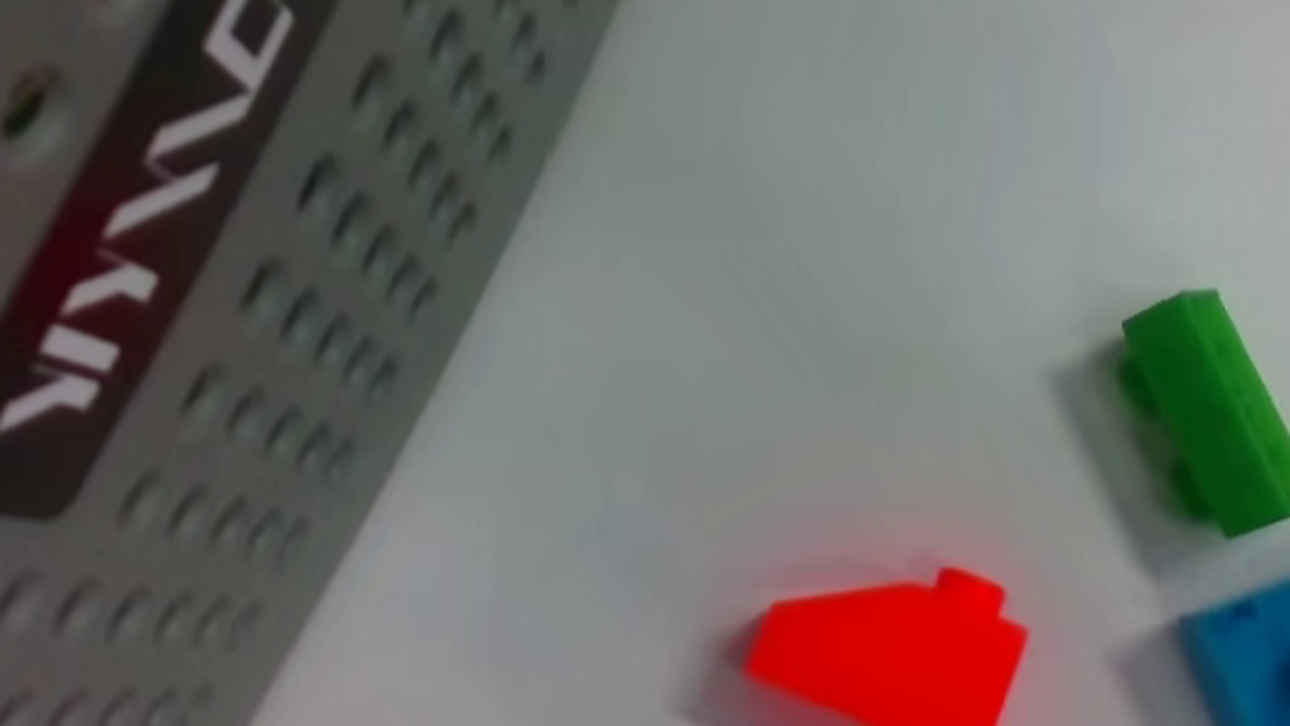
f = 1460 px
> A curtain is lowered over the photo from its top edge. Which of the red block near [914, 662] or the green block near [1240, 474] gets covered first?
the green block
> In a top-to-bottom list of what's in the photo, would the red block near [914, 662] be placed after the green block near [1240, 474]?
yes
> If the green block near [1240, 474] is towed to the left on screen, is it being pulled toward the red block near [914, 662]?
yes
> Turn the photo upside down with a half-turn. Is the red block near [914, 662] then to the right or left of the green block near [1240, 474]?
right
